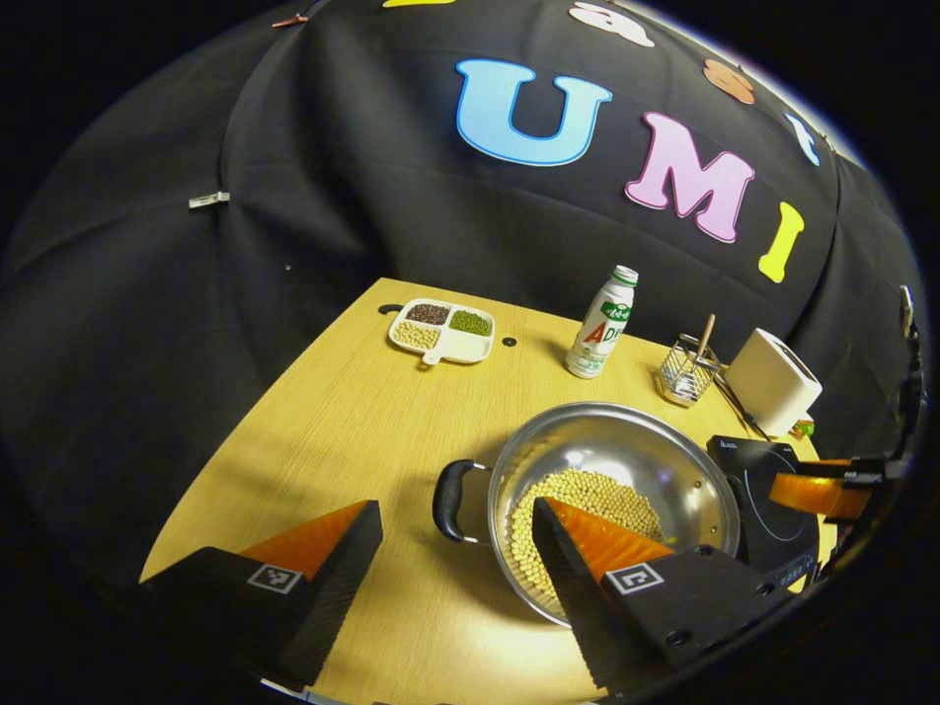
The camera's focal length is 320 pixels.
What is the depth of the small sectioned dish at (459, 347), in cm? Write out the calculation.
Real size ≈ 16.1 cm
Edges: (392, 324), (492, 343)
Apparent size = √((492 - 392)² + (343 - 324)²) = 102 px
Distance from the camera = focal length · real size / apparent size = 320 · 16.1 / 102 = 50.5 cm
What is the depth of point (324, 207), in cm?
56.7
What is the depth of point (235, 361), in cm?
66.2
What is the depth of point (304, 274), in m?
0.663
